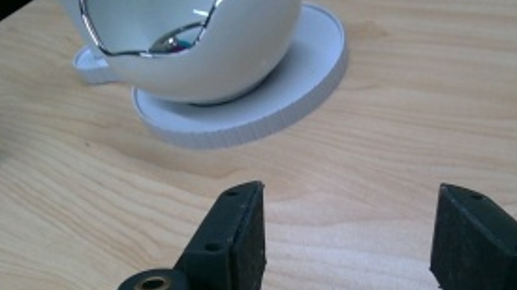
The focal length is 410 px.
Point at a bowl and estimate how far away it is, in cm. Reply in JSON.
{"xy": [213, 53], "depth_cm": 22.5}
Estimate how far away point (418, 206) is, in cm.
21.3
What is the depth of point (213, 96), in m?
0.258
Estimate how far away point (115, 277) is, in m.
0.225
